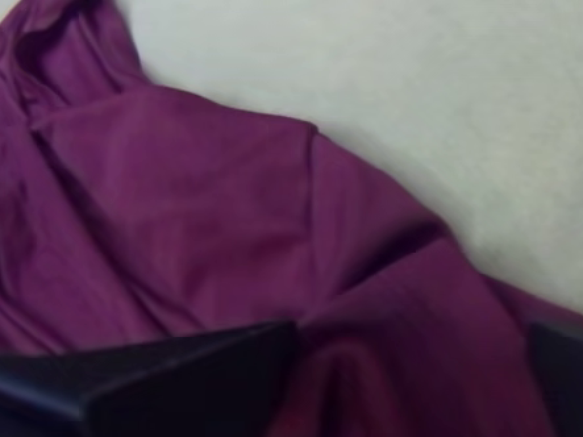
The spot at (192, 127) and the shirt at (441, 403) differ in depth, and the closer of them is the shirt at (441, 403).
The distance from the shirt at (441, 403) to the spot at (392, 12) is 15 cm.
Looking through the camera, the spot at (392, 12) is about 17 cm away.
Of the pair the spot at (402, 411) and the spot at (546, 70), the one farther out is the spot at (546, 70).
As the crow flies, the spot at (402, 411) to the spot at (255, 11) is 18 cm.
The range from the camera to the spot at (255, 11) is 20 cm.
